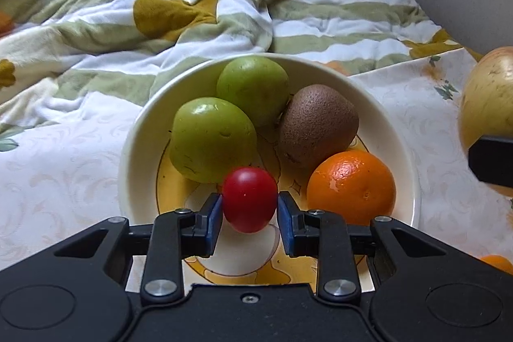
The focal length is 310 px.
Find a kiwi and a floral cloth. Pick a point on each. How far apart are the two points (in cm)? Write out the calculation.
Kiwi: pixel (316, 126), depth ≈ 19.2 cm
Floral cloth: pixel (46, 168), depth ≈ 19.5 cm
Gap in the image plane ≈ 20.1 cm
Depth gap = 19.5 - 19.2 = 0.3 cm
Total distance = √(gap in the image plane² + depth gap²) = √(20.1² + 0.3²) = 20.1 cm
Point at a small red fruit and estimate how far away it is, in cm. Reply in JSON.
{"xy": [249, 199], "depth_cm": 13.5}
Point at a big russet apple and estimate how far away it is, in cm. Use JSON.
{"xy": [511, 107], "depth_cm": 7.9}
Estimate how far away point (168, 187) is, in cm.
19.1
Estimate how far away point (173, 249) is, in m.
0.078
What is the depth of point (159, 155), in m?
0.198
